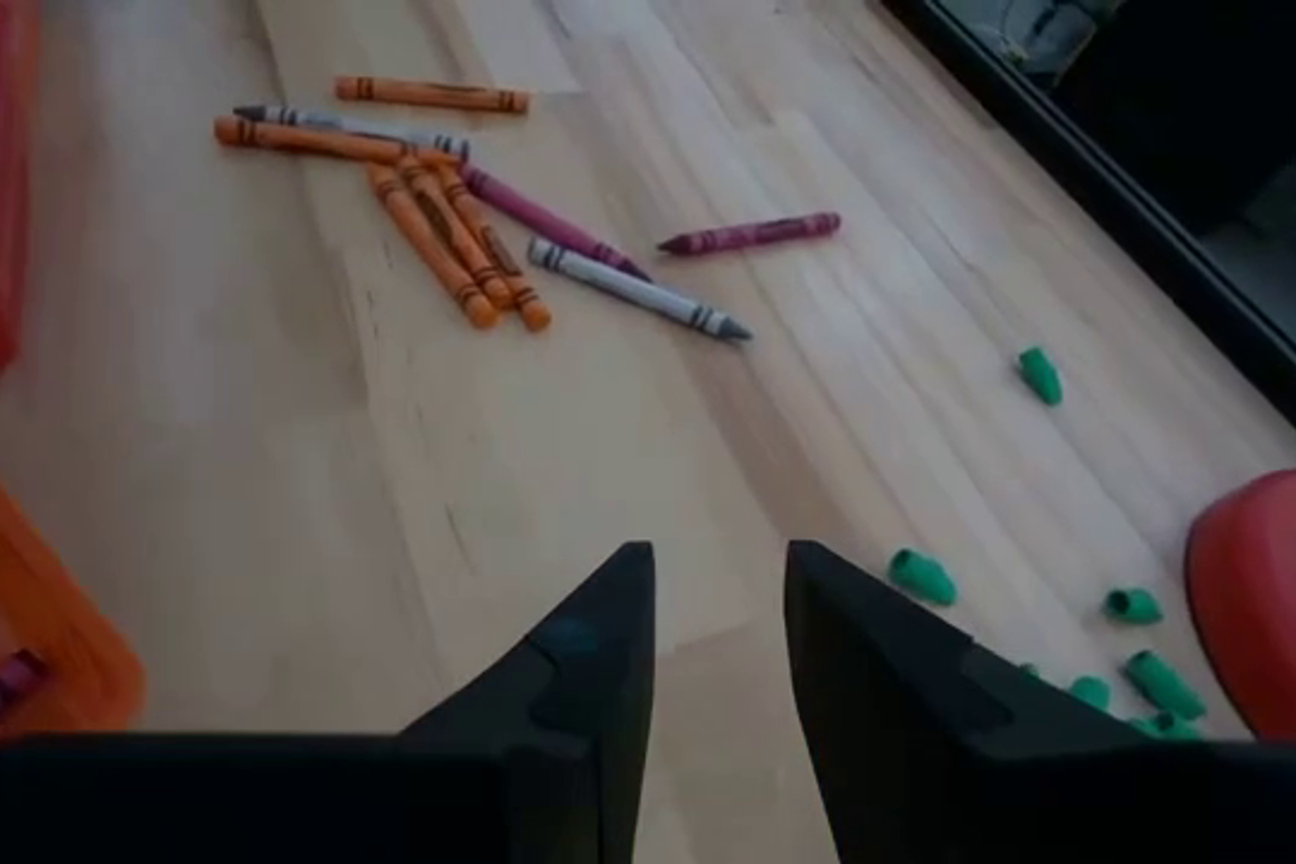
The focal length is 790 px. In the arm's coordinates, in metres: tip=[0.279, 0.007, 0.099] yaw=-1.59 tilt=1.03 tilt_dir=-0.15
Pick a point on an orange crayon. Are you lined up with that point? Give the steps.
Orange crayon: at (387, 188)
Where the gripper would land, going straight down: (588, 774)
Offset right in the image ≈ -0.088 m
Offset up in the image ≈ 0.205 m
Image right, in the arm's axes = (cos(yaw), sin(yaw)) = (cos(-1.59), sin(-1.59)) = (-0.019, -1.000)
Image up, in the arm's axes = (-sin(yaw), cos(yaw)) = (1.000, -0.019)
Move = offset right * image right + offset up * image up = -0.088 * (-0.019, -1.000) + 0.205 * (1.000, -0.019) = (0.207, 0.084) m
Target = tip + move = (0.279, 0.007) + (0.207, 0.084) = (0.486, 0.091) m
Length of the move = sqrt(0.207^2 + 0.084^2) = 0.223 m
Lined up (within 0.02 m)? 0.223 >= 0.02, so no
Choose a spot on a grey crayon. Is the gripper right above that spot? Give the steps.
Grey crayon: at (558, 260)
Where the gripper would land, going straight down: (588, 774)
Offset right in the image ≈ -0.021 m
Offset up in the image ≈ 0.184 m
Image right, in the arm's axes = (cos(yaw), sin(yaw)) = (cos(-1.59), sin(-1.59)) = (-0.019, -1.000)
Image up, in the arm's axes = (-sin(yaw), cos(yaw)) = (1.000, -0.019)
Move = offset right * image right + offset up * image up = -0.021 * (-0.019, -1.000) + 0.184 * (1.000, -0.019) = (0.184, 0.018) m
Target = tip + move = (0.279, 0.007) + (0.184, 0.018) = (0.463, 0.025) m
Length of the move = sqrt(0.184^2 + 0.018^2) = 0.185 m
Lined up (within 0.02 m)? 0.185 >= 0.02, so no
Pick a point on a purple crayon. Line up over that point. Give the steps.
Purple crayon: at (819, 224)
Where the gripper would land, going straight down: (588, 774)
Offset right in the image ≈ 0.094 m
Offset up in the image ≈ 0.237 m
Image right, in the arm's axes = (cos(yaw), sin(yaw)) = (cos(-1.59), sin(-1.59)) = (-0.019, -1.000)
Image up, in the arm's axes = (-sin(yaw), cos(yaw)) = (1.000, -0.019)
Move = offset right * image right + offset up * image up = 0.094 * (-0.019, -1.000) + 0.237 * (1.000, -0.019) = (0.235, -0.099) m
Target = tip + move = (0.279, 0.007) + (0.235, -0.099) = (0.514, -0.092) m
Length of the move = sqrt(0.235^2 + (-0.099)^2) = 0.255 m
Lined up before moving (within 0.02 m)? 0.255 >= 0.02, so no
